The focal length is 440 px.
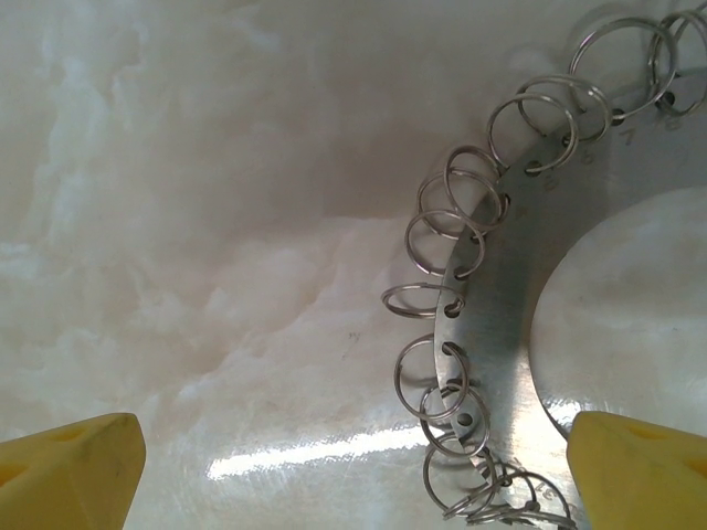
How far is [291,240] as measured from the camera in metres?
0.136

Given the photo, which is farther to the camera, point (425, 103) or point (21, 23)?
point (21, 23)

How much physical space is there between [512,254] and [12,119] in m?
0.173

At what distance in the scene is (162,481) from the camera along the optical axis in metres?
0.166

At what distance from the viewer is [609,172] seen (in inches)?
4.49

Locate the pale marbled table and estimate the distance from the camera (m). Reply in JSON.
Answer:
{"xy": [166, 222], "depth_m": 0.144}

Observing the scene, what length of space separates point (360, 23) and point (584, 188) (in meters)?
0.076

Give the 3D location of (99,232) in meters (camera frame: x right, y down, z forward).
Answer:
(-0.089, -0.013, 0.151)

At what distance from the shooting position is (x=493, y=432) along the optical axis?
134 millimetres

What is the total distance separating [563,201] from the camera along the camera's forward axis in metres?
0.118

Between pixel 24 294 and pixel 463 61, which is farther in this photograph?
pixel 24 294

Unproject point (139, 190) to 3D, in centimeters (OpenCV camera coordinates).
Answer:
(-7.1, -2.6, 14.4)

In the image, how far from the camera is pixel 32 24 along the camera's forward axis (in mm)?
141

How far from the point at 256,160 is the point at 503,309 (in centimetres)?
8.7

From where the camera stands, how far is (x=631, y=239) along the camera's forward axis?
0.380 feet

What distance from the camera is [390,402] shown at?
140mm

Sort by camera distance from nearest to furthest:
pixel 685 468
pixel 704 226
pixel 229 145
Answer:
pixel 685 468, pixel 704 226, pixel 229 145

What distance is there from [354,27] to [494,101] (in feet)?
0.145
